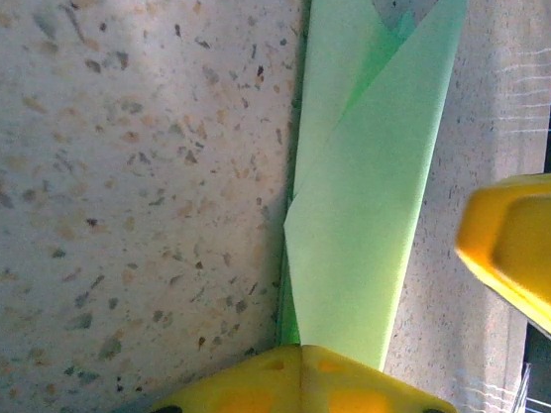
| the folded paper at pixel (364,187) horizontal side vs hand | Right |
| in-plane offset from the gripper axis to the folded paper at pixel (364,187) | 1.8 centimetres right; 3.2 centimetres up |
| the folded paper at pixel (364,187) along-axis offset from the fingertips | 3.8 centimetres |
